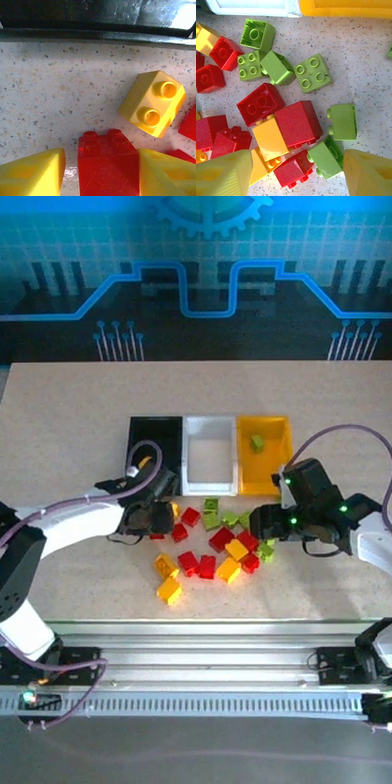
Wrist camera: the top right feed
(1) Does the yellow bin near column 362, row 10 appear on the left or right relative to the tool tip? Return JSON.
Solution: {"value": "right"}
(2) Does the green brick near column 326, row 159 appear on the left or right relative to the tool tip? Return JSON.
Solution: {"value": "right"}
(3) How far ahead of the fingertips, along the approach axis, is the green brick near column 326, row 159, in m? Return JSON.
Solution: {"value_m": 0.042}
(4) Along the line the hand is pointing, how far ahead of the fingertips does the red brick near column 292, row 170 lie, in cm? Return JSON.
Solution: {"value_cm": 4.6}
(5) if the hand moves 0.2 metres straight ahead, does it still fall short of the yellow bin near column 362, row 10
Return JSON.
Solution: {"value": false}
